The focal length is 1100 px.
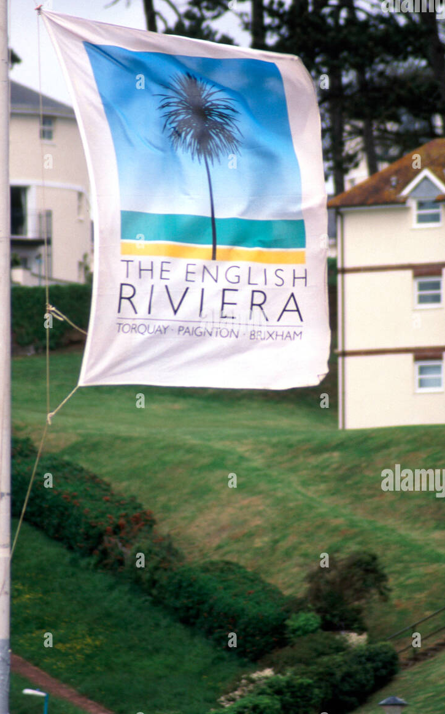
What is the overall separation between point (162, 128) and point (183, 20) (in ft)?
127

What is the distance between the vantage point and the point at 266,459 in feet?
115

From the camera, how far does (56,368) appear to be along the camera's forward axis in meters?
56.7

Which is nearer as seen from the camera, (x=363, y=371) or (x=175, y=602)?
(x=175, y=602)

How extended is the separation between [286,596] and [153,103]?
15329 millimetres

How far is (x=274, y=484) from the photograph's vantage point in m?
32.0

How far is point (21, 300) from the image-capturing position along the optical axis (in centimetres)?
5887

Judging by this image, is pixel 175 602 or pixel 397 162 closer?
pixel 175 602

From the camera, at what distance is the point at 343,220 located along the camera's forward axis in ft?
153

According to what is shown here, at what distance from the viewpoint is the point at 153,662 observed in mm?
23196

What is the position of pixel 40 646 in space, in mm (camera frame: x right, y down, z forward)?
(-3798, 6064, 23045)

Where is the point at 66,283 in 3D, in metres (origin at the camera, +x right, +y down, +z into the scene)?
(-9.14, -4.30, 64.44)

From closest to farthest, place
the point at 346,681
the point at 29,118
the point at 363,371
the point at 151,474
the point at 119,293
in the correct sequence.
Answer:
the point at 119,293, the point at 346,681, the point at 151,474, the point at 363,371, the point at 29,118

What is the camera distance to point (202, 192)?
12140mm

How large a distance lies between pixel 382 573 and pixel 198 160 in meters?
14.8

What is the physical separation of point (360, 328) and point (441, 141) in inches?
378

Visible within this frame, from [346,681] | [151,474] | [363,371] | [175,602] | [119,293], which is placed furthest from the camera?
[363,371]

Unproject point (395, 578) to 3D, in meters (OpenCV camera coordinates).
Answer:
(4.16, 5.31, 26.37)

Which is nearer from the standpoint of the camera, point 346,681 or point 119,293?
point 119,293

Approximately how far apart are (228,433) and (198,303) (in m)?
27.1

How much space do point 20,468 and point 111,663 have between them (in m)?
8.61

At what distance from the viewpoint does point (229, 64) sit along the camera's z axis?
41.6 feet

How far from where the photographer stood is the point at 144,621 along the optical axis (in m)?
24.9
